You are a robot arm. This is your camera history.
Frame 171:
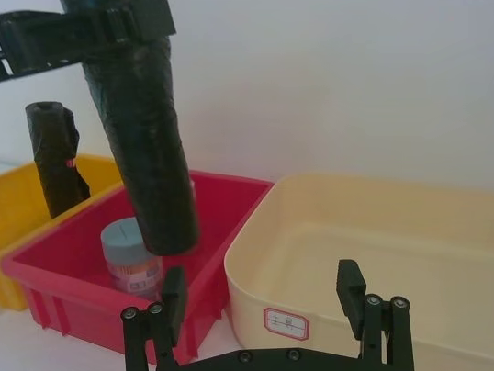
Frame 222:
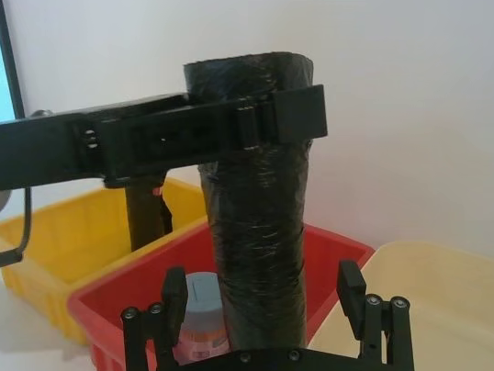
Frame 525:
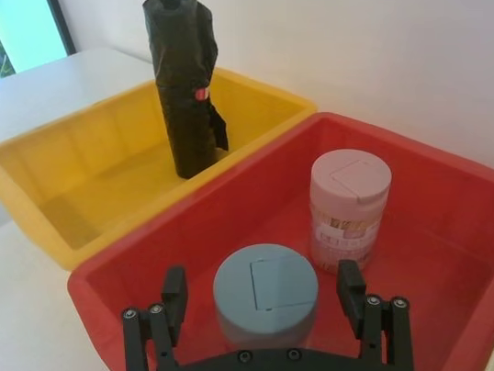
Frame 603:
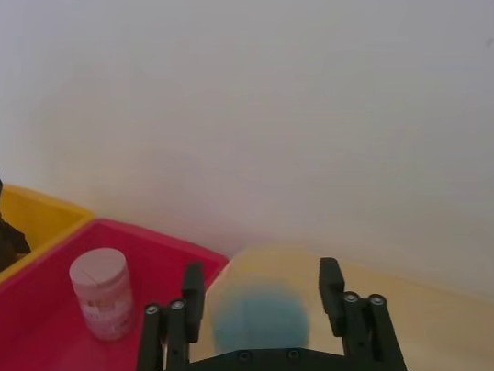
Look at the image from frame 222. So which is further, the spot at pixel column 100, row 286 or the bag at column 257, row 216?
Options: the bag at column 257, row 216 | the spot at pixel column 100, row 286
the spot at pixel column 100, row 286
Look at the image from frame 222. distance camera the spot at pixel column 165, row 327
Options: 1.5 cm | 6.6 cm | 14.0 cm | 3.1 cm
14.0 cm
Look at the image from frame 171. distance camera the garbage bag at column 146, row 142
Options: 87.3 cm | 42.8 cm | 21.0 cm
21.0 cm
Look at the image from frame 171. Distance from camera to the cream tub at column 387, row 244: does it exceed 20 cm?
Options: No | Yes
Yes
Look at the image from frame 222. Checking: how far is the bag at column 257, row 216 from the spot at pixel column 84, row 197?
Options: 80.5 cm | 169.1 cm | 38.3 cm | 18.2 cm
38.3 cm
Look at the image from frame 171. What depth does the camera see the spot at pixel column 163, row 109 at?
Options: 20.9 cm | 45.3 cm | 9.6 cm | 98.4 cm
20.9 cm
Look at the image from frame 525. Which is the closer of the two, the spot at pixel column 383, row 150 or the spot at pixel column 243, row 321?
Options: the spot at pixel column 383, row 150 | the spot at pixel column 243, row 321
the spot at pixel column 243, row 321
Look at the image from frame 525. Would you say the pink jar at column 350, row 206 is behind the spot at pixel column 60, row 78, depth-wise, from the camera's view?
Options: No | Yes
No
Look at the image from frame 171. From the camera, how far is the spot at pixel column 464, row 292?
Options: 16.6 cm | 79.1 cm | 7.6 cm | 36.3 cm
36.3 cm
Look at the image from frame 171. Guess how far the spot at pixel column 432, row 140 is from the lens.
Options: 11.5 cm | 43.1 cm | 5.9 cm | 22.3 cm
43.1 cm
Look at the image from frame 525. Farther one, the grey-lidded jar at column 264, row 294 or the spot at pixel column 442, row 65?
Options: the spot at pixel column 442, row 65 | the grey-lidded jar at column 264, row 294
the spot at pixel column 442, row 65
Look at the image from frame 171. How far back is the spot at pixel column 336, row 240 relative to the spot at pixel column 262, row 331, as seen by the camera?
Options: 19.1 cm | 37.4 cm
19.1 cm
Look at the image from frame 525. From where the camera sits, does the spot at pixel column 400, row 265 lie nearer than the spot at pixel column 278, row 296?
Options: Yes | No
No
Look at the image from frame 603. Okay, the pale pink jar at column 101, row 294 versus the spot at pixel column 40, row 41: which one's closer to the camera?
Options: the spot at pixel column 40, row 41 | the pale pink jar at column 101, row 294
the pale pink jar at column 101, row 294
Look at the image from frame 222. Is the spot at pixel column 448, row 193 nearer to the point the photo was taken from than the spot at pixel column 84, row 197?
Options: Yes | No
Yes
